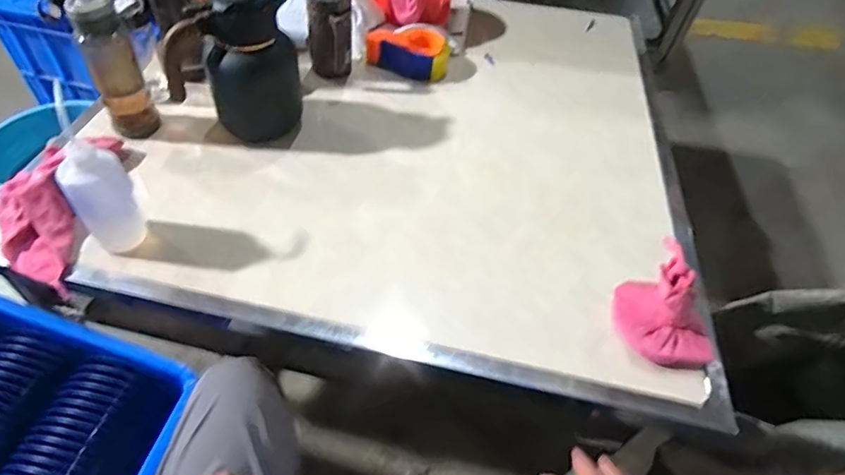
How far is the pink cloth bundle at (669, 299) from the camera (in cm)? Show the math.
Endpoints: (669, 237), (669, 368)
Physical size ≈ 15.9 cm
Size in the image = 368 − 237 = 131 px
Focal length ≈ 500 px
Distance from the camera = focal length × physical size ÷ size in the image = 500 × 15.9 ÷ 131 = 60.7 cm
